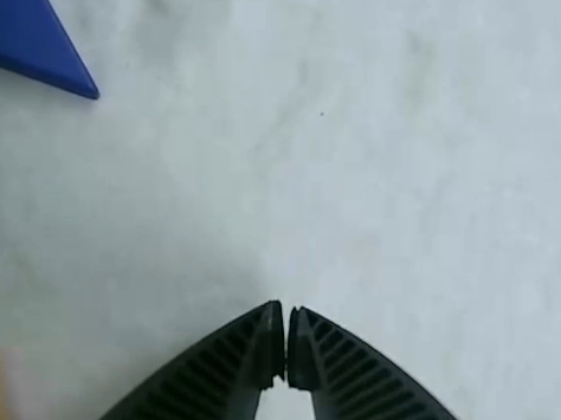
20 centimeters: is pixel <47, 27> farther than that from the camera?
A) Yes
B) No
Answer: B
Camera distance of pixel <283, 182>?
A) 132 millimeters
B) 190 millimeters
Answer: A
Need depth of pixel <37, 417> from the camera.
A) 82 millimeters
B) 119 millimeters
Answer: B
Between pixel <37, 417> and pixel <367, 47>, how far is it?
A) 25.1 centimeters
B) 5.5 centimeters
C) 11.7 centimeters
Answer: C
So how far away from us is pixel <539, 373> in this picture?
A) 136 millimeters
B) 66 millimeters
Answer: A
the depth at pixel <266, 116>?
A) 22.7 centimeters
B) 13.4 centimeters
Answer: B
